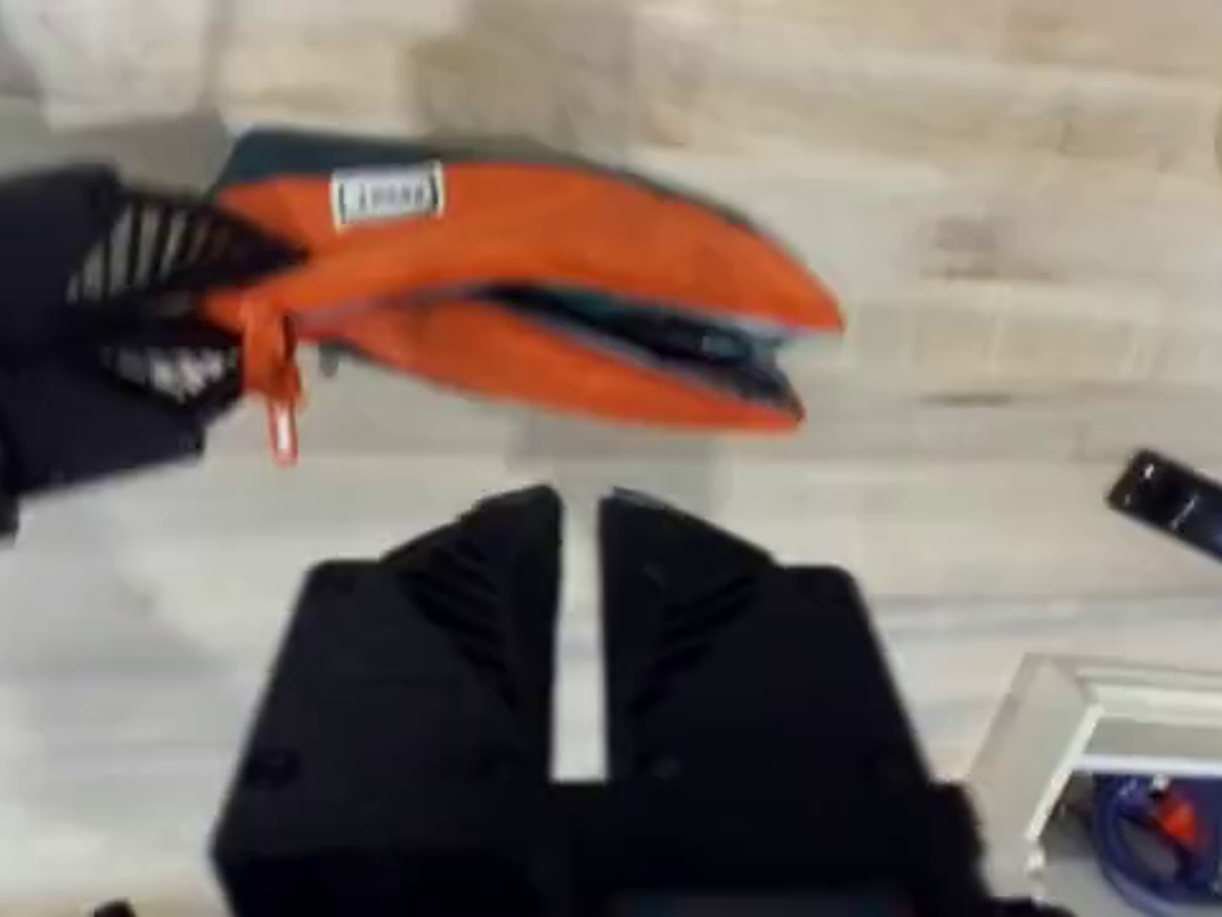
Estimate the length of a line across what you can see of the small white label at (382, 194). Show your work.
Actual span ≈ 3.8 cm
Edge pixels: (331, 201), (445, 186)
Span in pixels = sqrt((445 - 331)^2 + (201 - 186)^2) = 115 px
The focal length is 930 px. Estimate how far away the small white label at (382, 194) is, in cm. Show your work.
Distance = focal length * actual span / span in pixels = 930 * 3.8 / 115 = 30.7 cm
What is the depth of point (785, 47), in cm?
35.7
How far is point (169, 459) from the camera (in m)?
0.273
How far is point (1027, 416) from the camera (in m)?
0.450
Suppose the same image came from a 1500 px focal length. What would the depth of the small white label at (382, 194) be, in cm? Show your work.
Distance = focal length * actual span / span in pixels = 1500 * 3.8 / 115 = 49.6 cm
